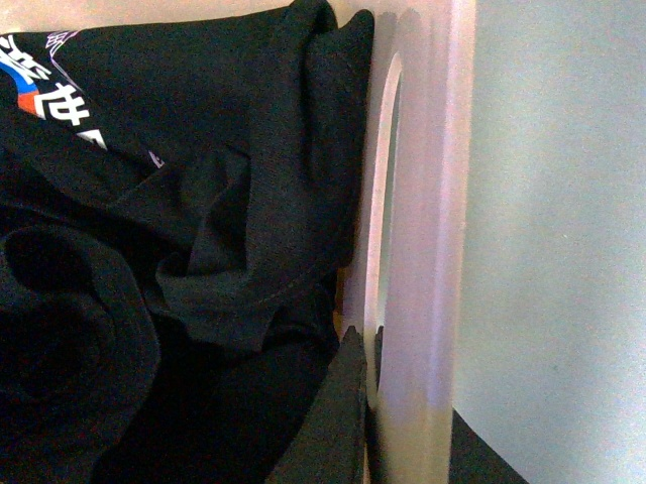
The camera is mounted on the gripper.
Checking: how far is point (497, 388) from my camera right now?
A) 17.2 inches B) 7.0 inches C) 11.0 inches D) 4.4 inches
C) 11.0 inches
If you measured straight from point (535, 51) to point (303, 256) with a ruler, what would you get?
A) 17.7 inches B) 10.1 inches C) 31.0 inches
B) 10.1 inches
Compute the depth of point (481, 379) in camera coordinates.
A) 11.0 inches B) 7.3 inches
A) 11.0 inches
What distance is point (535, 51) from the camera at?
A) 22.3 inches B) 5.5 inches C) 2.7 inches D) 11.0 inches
D) 11.0 inches
